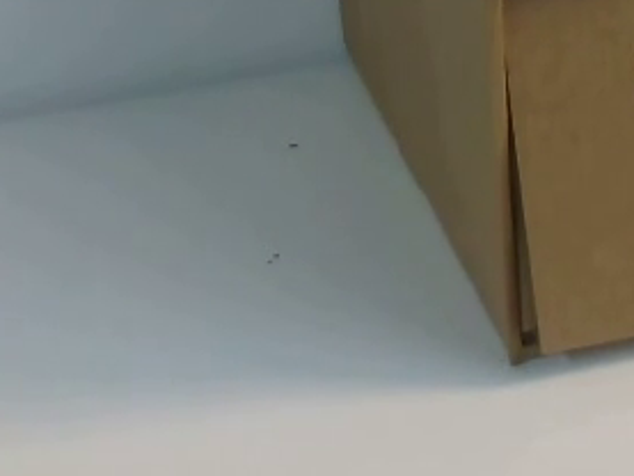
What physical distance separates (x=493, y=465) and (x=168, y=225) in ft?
0.70

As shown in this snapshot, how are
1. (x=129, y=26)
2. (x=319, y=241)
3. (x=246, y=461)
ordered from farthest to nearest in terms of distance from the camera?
(x=129, y=26), (x=319, y=241), (x=246, y=461)

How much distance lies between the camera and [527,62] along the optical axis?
0.39m

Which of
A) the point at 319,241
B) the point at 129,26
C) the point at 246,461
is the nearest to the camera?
the point at 246,461

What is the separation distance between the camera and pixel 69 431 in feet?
1.44

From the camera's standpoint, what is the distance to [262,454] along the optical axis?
0.42 metres

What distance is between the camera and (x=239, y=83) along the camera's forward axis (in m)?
0.71

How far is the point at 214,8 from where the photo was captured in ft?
2.32

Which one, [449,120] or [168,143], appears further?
[168,143]

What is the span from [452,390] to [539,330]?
3.3cm

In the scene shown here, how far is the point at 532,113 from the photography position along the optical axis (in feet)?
1.30

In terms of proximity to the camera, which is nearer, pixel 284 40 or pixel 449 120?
pixel 449 120

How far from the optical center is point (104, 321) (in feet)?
1.65

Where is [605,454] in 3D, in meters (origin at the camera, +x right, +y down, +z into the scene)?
(0.082, 0.061, 0.396)

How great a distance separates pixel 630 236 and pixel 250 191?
210mm

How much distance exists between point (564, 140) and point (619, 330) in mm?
69

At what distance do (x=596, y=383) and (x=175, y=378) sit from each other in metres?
0.14

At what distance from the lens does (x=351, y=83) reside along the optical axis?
691 mm

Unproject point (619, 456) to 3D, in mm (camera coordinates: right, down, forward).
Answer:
(85, 61, 394)

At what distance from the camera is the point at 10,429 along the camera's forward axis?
446mm

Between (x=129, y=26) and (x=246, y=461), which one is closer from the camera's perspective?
(x=246, y=461)

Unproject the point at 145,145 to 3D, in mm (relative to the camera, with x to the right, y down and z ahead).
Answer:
(-80, -43, 651)

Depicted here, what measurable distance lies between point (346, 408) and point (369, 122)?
0.23 meters
